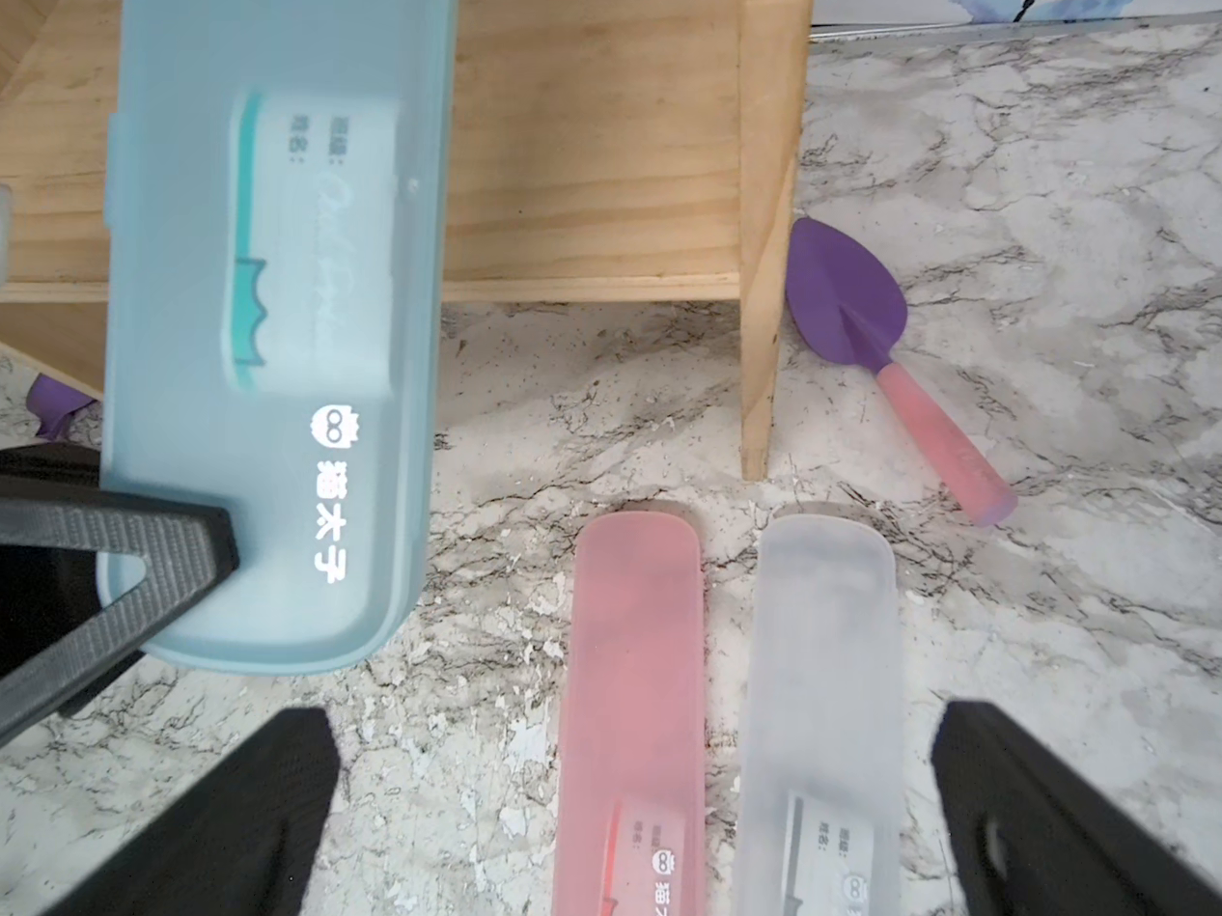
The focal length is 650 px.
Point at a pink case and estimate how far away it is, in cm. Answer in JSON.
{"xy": [626, 863], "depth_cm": 32.3}
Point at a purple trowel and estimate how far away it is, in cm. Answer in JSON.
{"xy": [846, 296], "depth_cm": 43.7}
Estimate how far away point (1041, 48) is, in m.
0.501
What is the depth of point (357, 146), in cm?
14.1
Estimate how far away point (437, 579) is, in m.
0.412
